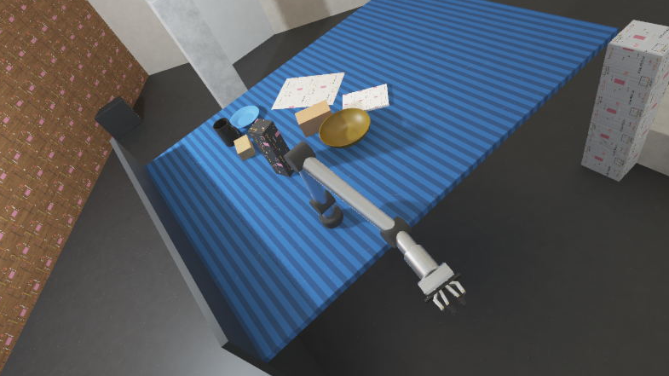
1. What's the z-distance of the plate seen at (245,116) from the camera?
176 centimeters
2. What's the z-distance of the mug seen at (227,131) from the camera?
160 centimeters
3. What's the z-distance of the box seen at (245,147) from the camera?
155 centimeters
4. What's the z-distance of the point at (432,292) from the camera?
87 centimeters
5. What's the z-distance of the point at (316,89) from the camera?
171 centimeters
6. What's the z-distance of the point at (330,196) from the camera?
115 centimeters
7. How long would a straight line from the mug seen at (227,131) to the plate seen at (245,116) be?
19 centimeters
